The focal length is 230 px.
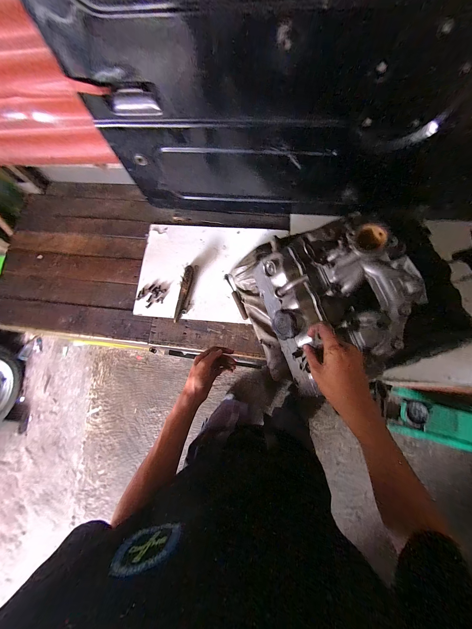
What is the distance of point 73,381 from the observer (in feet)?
4.895

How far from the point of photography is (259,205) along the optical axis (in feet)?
2.822

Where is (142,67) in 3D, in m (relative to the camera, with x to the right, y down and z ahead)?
(-0.197, -0.522, 0.477)

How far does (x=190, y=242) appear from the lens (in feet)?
2.752

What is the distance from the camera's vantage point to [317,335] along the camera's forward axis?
360 millimetres

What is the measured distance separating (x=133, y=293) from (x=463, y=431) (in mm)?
1631

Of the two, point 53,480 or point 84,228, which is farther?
point 53,480

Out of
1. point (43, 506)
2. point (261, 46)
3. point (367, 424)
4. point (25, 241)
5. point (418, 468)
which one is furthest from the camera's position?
point (43, 506)

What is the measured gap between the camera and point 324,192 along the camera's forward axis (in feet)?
2.488

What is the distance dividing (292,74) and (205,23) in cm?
22.8

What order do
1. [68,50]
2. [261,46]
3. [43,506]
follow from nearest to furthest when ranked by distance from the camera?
[68,50]
[261,46]
[43,506]

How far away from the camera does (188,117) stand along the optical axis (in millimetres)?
600

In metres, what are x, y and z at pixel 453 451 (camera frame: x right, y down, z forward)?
(1.077, 0.676, 1.117)

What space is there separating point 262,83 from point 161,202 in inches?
17.87

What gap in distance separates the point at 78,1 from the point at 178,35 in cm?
17.9

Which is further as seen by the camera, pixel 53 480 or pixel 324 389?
pixel 53 480

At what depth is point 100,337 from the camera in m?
0.792

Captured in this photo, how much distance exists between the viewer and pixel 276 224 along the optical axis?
88.9 centimetres

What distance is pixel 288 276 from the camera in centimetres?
47.3

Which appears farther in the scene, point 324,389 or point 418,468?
point 418,468

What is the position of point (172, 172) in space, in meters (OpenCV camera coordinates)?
(-0.207, -0.462, 0.731)

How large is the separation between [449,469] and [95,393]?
6.449ft
